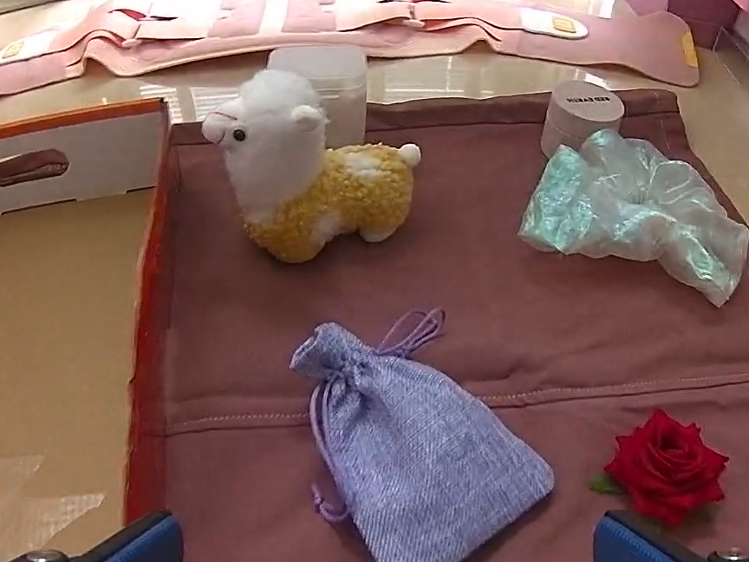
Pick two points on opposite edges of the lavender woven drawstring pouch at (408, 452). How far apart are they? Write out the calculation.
True size ≈ 12.6 cm
Opposite edges: (321, 326), (475, 549)
Apparent size = √((475 - 321)² + (549 - 326)²) = 271 px
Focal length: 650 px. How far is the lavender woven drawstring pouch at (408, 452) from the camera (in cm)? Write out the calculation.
Distance from the camera = focal length · true size / apparent size = 650 · 12.6 / 271 = 30.2 cm
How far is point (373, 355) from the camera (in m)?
0.320
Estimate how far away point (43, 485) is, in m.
0.298
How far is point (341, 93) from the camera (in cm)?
39.3
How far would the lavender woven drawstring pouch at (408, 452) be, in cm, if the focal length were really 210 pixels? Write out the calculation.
Distance from the camera = focal length · true size / apparent size = 210 · 12.6 / 271 = 9.8 cm
